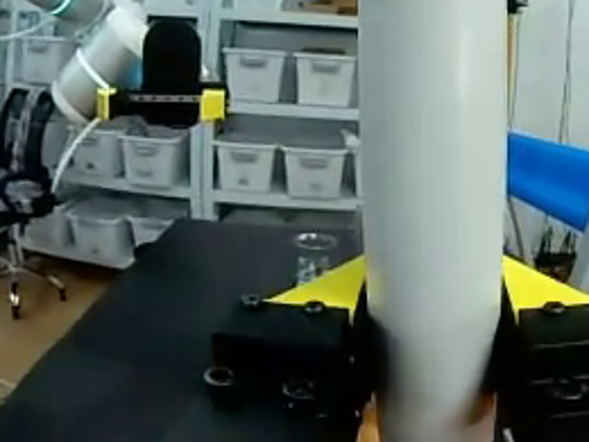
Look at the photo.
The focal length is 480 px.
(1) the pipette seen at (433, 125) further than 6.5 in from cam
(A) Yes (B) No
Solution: (B)
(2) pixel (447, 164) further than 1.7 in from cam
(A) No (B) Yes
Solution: (B)
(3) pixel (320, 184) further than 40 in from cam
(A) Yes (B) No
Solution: (A)
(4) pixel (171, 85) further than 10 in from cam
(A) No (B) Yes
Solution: (B)
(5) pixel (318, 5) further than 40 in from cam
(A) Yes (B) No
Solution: (A)
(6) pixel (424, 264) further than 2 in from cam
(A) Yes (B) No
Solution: (A)
